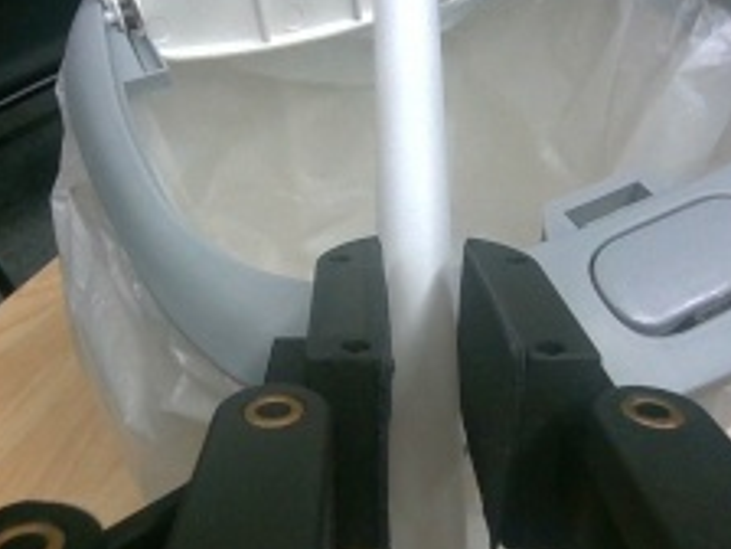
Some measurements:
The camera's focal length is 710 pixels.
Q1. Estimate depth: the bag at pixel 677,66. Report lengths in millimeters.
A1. 213 millimeters.

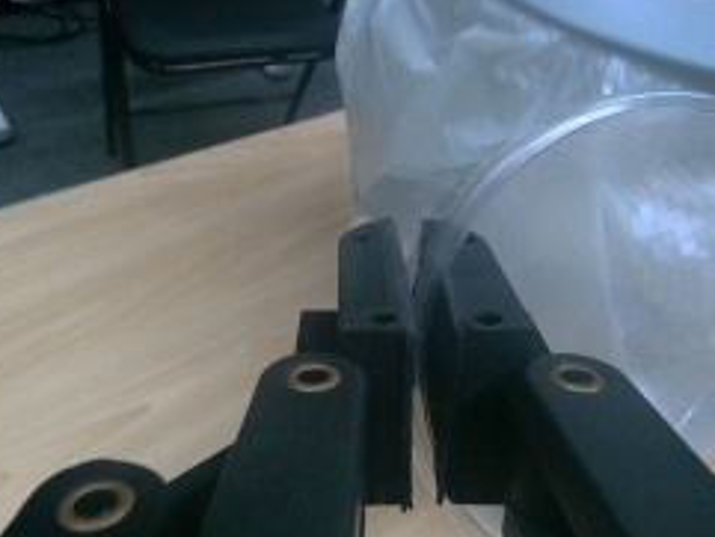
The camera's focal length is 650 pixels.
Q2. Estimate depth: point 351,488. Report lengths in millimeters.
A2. 57 millimeters.

